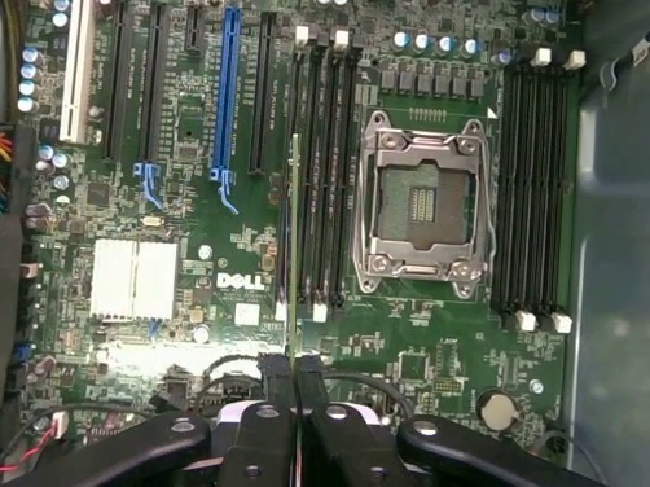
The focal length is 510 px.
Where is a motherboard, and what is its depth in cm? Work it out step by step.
Pixel: (184, 56)
Edges: (38, 168), (569, 196)
Size in the image = √((569 - 38)² + (196 - 168)²) = 532 px
Physical size ≈ 30.2 cm
Depth = focal length · physical size / size in the image = 510 · 30.2 / 532 = 29.0 cm
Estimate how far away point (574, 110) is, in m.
0.297
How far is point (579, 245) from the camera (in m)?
0.291
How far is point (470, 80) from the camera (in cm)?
29.3
